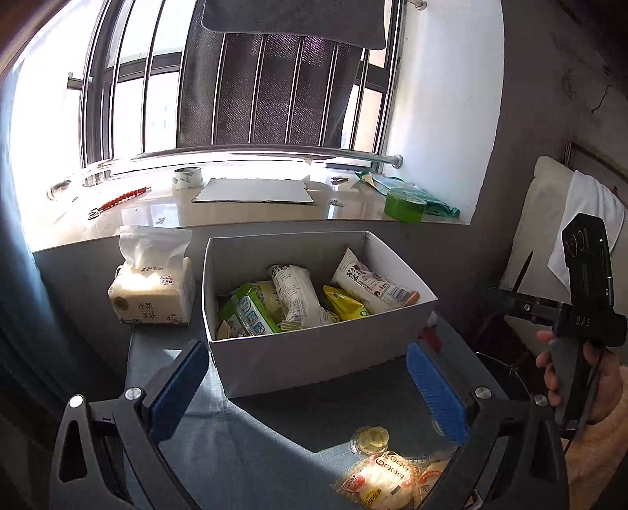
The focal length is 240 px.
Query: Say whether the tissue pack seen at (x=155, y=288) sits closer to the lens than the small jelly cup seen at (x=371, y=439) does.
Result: No
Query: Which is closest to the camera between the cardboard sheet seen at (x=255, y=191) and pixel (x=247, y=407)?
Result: pixel (x=247, y=407)
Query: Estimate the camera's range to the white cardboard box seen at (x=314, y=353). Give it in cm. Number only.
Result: 25.0
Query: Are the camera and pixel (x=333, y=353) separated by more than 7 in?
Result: Yes
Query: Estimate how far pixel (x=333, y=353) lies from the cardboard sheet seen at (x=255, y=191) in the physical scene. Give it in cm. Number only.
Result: 44.1
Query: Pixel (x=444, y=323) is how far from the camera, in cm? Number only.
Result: 42.4
